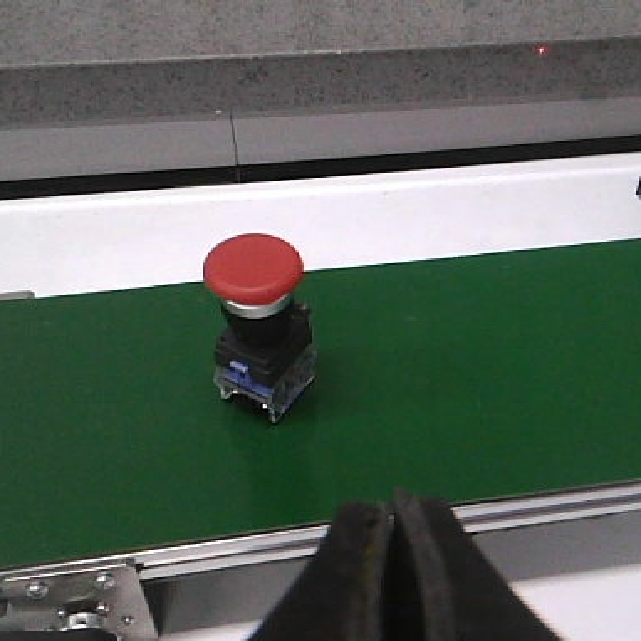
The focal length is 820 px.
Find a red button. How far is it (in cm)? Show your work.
Pixel: (249, 269)
Opposite edges: (203, 269), (302, 269)
Size in the image = 302 - 203 = 99 px
Real size ≈ 3.6 cm
Distance from the camera = focal length × real size / size in the image = 820 × 3.6 / 99 = 29.8 cm
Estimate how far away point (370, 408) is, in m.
0.360
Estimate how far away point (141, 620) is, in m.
0.344
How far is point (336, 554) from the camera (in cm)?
9.9
